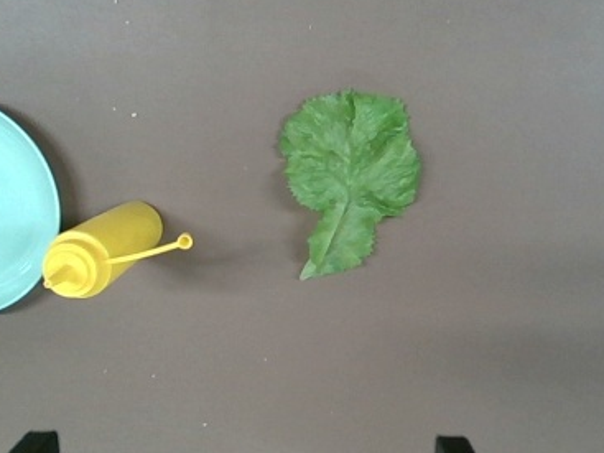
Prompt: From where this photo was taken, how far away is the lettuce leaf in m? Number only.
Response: 0.539

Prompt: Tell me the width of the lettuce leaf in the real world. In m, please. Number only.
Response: 0.110

